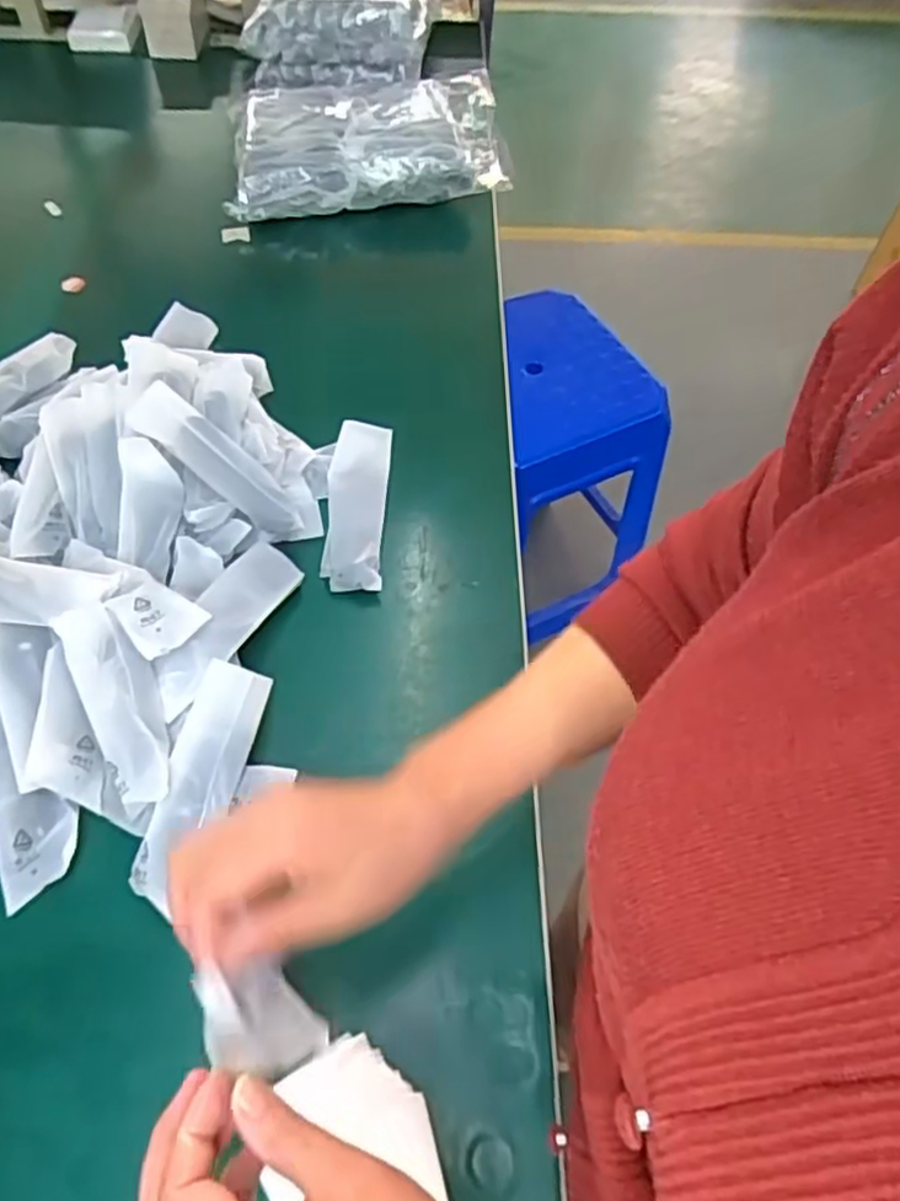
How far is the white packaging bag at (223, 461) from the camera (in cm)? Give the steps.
Opposite edges: (137, 398), (311, 538)
Actual size ≈ 17.7 cm
Size in the image = √((311 - 137)² + (538 - 398)²) = 223 px
Focal length ≈ 800 px
Depth = focal length · actual size / size in the image = 800 · 17.7 / 223 = 63.5 cm
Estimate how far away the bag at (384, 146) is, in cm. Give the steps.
Opposite edges: (234, 157), (495, 129)
Actual size ≈ 32.0 cm
Size in the image = √((495 - 234)² + (157 - 129)²) = 262 px
Depth = focal length · actual size / size in the image = 800 · 32.0 / 262 = 97.7 cm
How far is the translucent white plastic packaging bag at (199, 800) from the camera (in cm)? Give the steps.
Opposite edges: (243, 667), (159, 912)
Actual size ≈ 16.6 cm
Size in the image = √((243 - 159)² + (912 - 667)²) = 259 px
Depth = focal length · actual size / size in the image = 800 · 16.6 / 259 = 51.3 cm
